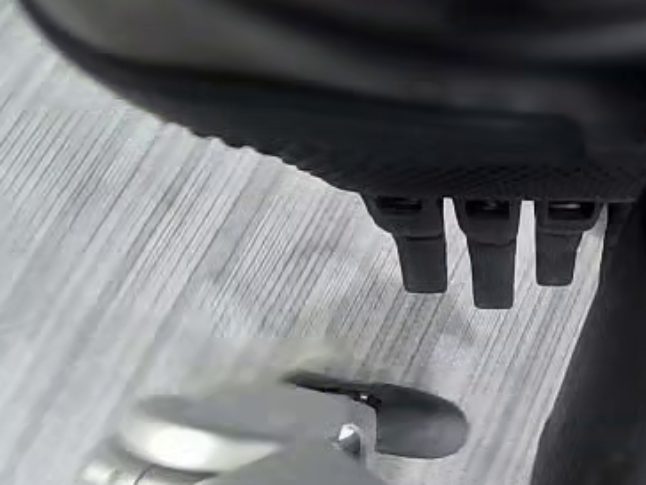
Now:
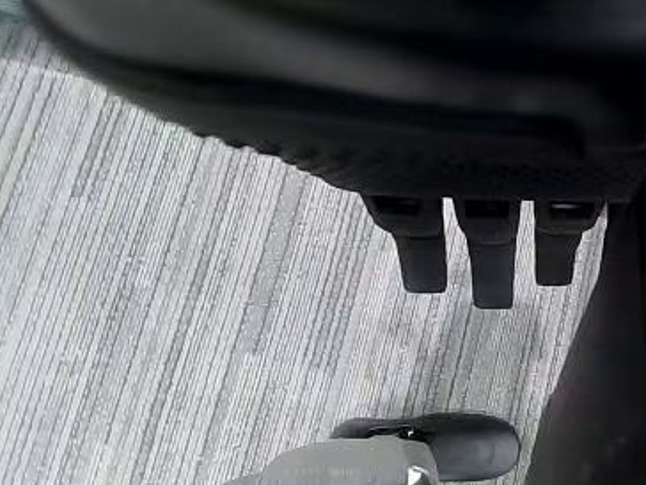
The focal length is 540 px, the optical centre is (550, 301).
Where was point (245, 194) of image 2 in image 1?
hidden
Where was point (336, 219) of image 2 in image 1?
hidden
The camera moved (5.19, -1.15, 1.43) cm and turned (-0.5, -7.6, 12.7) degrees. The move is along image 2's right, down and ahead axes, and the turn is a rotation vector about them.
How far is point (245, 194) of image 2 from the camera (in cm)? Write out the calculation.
Same point in image 1: hidden, so can't triangulate
Depth by eye ≈ 58.1 cm
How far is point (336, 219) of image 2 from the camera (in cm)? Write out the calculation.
Same point in image 1: hidden, so can't triangulate
Depth by eye ≈ 59.7 cm
